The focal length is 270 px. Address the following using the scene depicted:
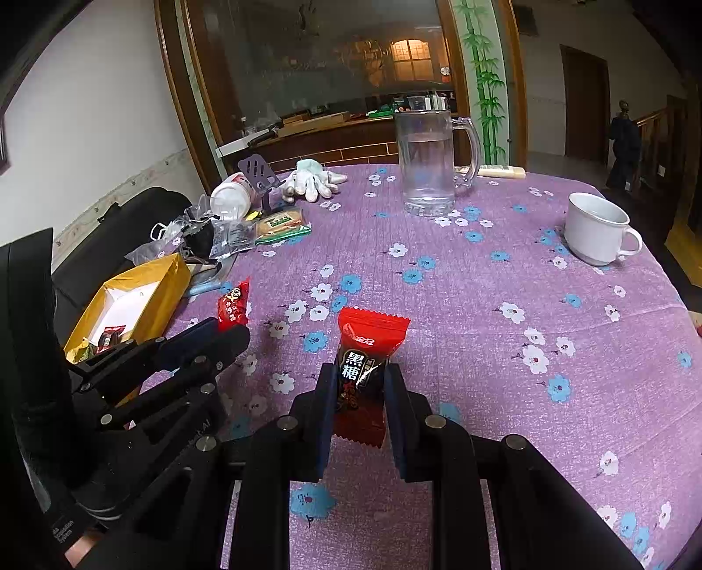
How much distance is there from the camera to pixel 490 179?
416 mm

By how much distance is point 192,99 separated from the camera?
1060 mm

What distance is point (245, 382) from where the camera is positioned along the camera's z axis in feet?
0.674

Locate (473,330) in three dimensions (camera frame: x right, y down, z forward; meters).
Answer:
(0.094, 0.024, 0.206)

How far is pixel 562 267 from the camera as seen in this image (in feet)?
0.768

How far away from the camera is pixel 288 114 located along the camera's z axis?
3.828 feet

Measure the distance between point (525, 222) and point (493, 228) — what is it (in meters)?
0.056

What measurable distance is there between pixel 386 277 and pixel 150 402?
9.21 inches

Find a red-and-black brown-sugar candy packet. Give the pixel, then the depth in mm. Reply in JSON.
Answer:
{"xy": [366, 373], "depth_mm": 118}

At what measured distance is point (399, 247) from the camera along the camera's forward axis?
0.312m

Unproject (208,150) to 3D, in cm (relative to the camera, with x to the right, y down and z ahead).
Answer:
(-94.9, -96.1, 131.7)

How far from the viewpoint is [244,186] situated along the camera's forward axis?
1.525 ft

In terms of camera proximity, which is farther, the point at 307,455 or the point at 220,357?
the point at 220,357

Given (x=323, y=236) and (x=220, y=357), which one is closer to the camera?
(x=220, y=357)

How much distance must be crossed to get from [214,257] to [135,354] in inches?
10.49

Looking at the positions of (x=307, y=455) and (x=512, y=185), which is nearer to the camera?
(x=307, y=455)

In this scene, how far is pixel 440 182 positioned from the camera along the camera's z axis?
33.2 cm

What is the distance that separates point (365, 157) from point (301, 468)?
1.168 m
